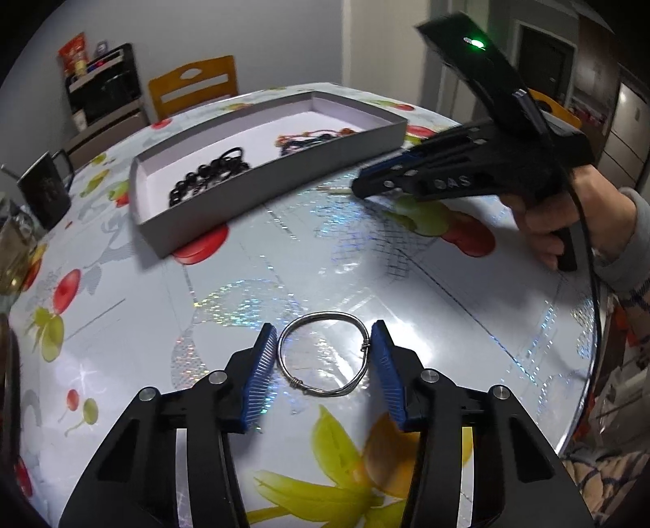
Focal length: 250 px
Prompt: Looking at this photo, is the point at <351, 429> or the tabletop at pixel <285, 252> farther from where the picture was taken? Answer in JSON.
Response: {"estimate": "tabletop at pixel <285, 252>"}

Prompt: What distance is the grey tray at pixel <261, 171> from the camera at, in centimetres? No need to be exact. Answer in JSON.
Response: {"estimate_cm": 18}

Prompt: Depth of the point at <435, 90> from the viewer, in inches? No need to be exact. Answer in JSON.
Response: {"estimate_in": 74}

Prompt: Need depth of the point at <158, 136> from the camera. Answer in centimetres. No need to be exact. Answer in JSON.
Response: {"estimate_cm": 38}

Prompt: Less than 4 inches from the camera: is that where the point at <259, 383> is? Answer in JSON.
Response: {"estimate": true}

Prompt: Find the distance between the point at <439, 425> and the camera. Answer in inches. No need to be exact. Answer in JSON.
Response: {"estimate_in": 2}

